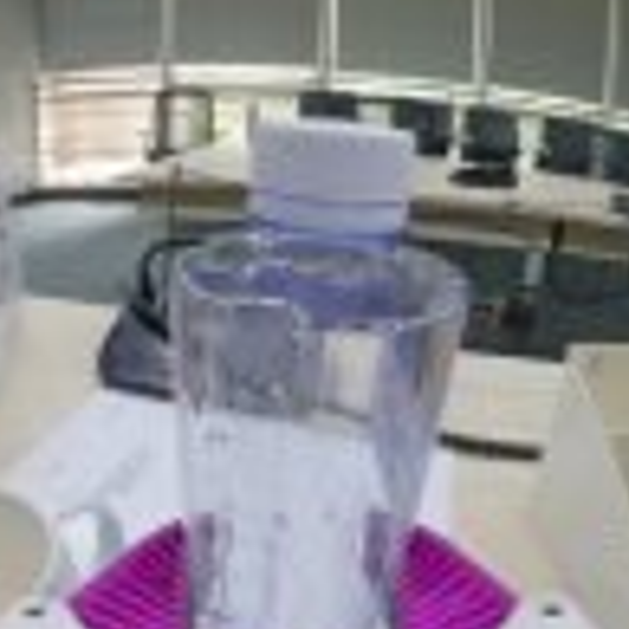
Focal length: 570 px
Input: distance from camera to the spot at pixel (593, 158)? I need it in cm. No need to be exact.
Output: 449
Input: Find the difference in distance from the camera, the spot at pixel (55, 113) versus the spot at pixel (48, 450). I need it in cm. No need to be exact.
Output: 419
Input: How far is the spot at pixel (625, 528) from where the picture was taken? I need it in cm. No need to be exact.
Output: 24
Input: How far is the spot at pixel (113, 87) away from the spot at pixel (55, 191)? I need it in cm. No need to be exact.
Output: 110
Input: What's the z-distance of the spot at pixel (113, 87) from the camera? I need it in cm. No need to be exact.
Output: 450
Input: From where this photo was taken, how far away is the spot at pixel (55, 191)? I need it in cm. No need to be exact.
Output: 476
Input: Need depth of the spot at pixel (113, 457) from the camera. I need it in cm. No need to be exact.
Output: 38
